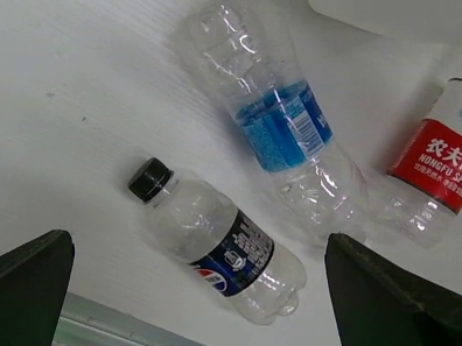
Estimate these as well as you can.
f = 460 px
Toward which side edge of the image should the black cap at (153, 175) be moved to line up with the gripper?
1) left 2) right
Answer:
2
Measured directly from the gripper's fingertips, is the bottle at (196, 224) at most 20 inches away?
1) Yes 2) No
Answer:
1
